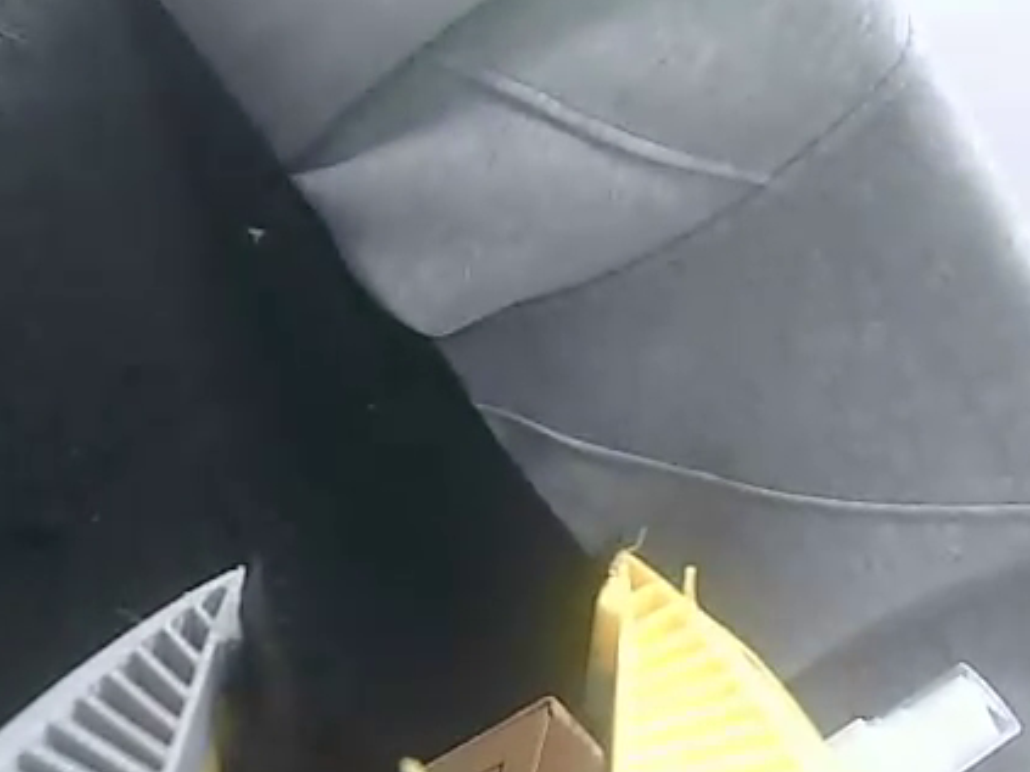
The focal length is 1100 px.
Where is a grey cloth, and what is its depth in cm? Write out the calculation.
Location: (612, 115)
Edges: (504, 442), (954, 117)
Size in the image = sqrt((954 - 504)^2 + (442 - 117)^2) = 555 px
Real size: about 20.9 cm
Distance from the camera = focal length * real size / size in the image = 1100 * 20.9 / 555 = 41.4 cm
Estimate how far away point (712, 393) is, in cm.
42.7
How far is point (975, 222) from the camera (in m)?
0.360
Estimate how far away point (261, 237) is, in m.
0.417
